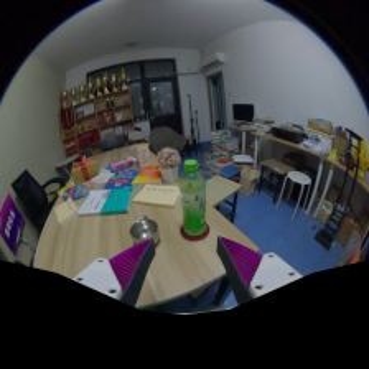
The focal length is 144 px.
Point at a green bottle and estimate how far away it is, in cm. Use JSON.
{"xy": [193, 196], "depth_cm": 32.2}
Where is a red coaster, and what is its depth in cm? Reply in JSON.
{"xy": [195, 237], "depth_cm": 38.3}
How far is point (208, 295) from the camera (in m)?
0.750
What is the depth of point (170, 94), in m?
3.114
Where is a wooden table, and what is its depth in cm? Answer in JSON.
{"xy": [99, 239], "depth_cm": 39.0}
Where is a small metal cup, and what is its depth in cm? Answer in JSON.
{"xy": [144, 233], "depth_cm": 36.9}
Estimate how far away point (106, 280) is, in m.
0.066
